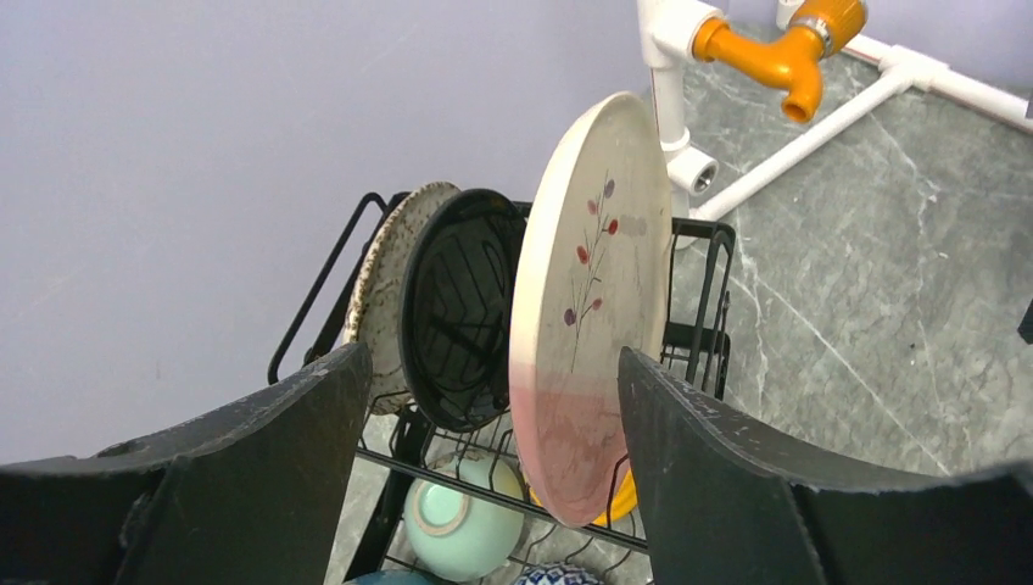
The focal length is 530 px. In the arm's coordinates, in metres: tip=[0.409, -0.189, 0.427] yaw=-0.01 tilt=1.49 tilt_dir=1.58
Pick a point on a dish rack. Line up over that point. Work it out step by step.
Dish rack: at (618, 542)
Spot straight below the gripper: (549, 435)
Gap right in the image ≈ 0.010 m
Gap up in the image ≈ -0.024 m
Image right, in the arm's axes = (cos(yaw), sin(yaw)) = (cos(-0.01), sin(-0.01)) = (1.000, -0.010)
Image up, in the arm's axes = (-sin(yaw), cos(yaw)) = (0.010, 1.000)
Move = gap right * image right + gap up * image up = 0.010 * (1.000, -0.010) + (-0.024) * (0.010, 1.000) = (0.010, -0.024) m
Goal = tip + move = (0.409, -0.189) + (0.010, -0.024) = (0.419, -0.213) m
Distance to move = sqrt(0.010^2 + (-0.024)^2) = 0.026 m
Lined up before the move (within 0.02 m)? 0.026 >= 0.02, so no
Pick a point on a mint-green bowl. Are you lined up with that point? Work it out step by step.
Mint-green bowl: at (464, 530)
Spot straight below the gripper: (549, 435)
Gap right in the image ≈ -0.139 m
Gap up in the image ≈ 0.017 m (measured parallel to the ground, though from here the point appears below the landing spot)
Image right, in the arm's axes = (cos(yaw), sin(yaw)) = (cos(-0.01), sin(-0.01)) = (1.000, -0.010)
Image up, in the arm's axes = (-sin(yaw), cos(yaw)) = (0.010, 1.000)
Move = gap right * image right + gap up * image up = -0.139 * (1.000, -0.010) + 0.017 * (0.010, 1.000) = (-0.139, 0.018) m
Goal = tip + move = (0.409, -0.189) + (-0.139, 0.018) = (0.270, -0.171) m
Distance to move = sqrt((-0.139)^2 + 0.018^2) = 0.140 m
Lined up (within 0.02 m)? 0.140 >= 0.02, so no
